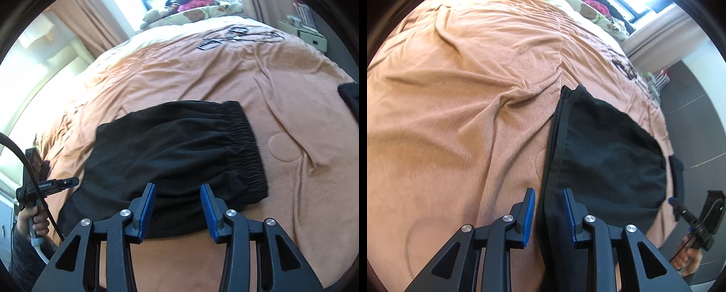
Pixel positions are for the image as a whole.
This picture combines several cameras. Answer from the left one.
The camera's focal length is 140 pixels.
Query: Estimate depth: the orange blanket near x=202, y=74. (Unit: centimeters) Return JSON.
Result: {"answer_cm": 33.1}
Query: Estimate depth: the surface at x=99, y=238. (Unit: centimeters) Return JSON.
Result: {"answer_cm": 6.1}
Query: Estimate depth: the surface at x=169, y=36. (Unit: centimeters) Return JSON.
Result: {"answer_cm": 69.4}
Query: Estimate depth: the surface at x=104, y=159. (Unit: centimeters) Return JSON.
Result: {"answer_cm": 23.5}
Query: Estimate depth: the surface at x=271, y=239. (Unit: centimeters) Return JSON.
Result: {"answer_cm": 5.1}
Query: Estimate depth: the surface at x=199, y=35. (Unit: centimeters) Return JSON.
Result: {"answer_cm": 56.7}
